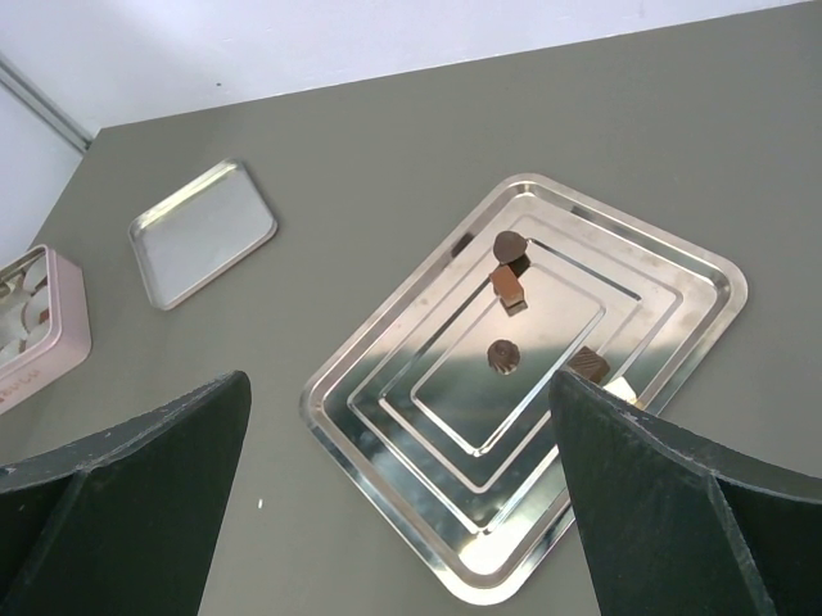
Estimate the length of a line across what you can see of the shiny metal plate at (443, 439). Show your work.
Actual span ≈ 34.6 cm
Edge pixels: (387, 518), (628, 217)
Span in pixels = sqrt((628 - 387)^2 + (518 - 217)^2) = 386 px
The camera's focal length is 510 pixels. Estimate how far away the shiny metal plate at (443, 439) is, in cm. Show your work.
Distance from the camera = focal length * actual span / span in pixels = 510 * 34.6 / 386 = 45.7 cm
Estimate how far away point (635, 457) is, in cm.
9.5
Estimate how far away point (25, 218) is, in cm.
83.8
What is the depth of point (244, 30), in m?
0.690
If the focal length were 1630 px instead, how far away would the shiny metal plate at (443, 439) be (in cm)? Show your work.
Distance from the camera = focal length * actual span / span in pixels = 1630 * 34.6 / 386 = 146.1 cm
